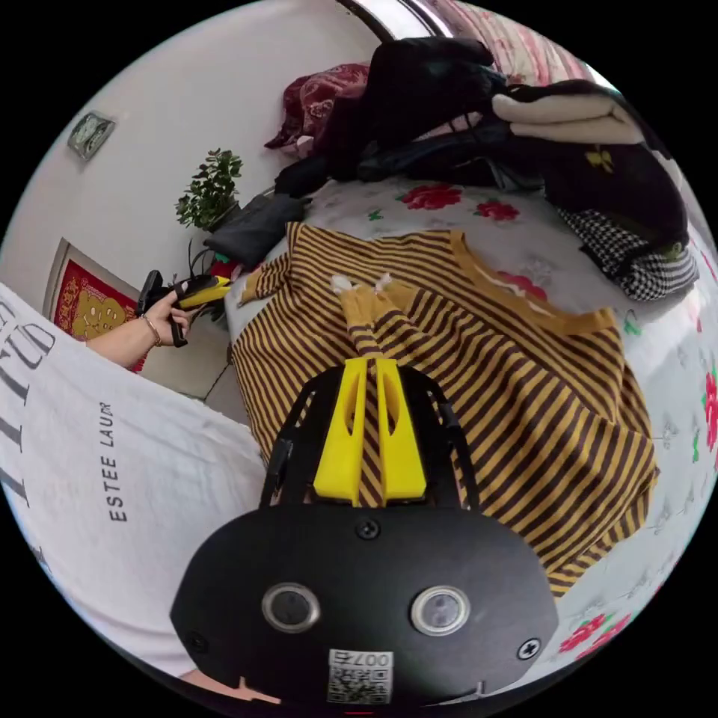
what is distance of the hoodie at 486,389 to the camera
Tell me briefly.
Around 0.140 m.
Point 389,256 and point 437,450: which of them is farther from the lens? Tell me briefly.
My answer is point 389,256.
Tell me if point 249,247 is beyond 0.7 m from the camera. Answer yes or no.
no
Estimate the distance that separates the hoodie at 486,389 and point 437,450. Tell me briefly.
About 0.099 m, straight-line.
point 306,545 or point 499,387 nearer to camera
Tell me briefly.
Point 306,545, I think.
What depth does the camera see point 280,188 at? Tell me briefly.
The depth is 0.586 m.
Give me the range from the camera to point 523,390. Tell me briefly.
Estimated at 0.121 m.
